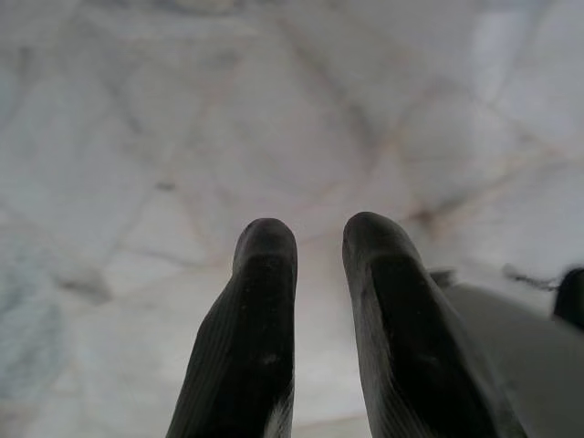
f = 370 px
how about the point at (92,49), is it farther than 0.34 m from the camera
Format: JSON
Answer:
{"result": true}
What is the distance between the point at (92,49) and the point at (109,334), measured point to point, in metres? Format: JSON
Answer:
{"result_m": 0.564}
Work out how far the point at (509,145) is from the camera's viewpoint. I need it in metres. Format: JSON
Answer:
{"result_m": 0.632}
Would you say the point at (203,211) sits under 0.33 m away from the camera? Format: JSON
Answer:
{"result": false}
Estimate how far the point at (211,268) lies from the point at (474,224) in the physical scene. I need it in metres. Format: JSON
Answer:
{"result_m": 0.465}
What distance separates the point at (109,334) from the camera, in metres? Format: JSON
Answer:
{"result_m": 0.707}
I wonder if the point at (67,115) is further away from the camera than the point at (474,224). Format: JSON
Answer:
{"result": true}
